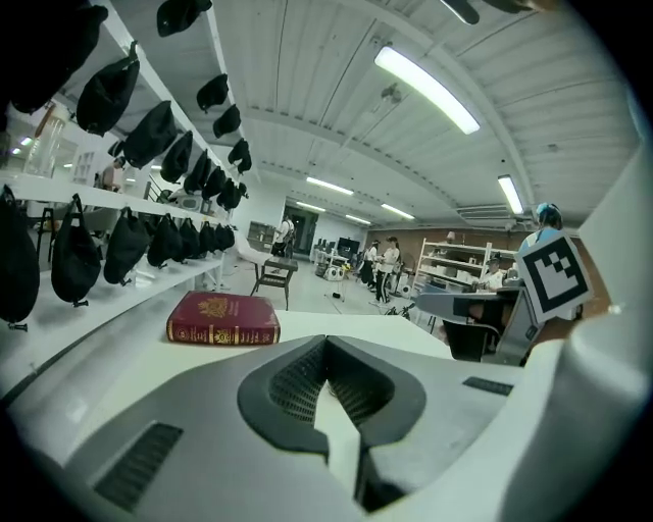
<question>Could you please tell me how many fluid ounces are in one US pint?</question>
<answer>There are 16 US fluid ounces in one US pint.</answer>
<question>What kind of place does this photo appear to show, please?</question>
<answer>A large indoor workshop or lab.</answer>
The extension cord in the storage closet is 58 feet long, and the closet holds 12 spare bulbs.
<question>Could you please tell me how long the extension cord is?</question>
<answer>The extension cord is 58 feet long.</answer>
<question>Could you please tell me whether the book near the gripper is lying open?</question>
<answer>No, it is closed.</answer>
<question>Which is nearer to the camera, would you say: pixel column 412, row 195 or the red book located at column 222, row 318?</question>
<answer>The red book located at column 222, row 318.</answer>
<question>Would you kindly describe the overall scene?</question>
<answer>A gripper with dark fingers points out over a pale surface, where a dark red book with gold decoration lies. Rows of black bag-like items hang along white racks on the left, and a black-and-white square marker is on the right. Several people are in the background of a bright room with a white ceiling and long lights.</answer>
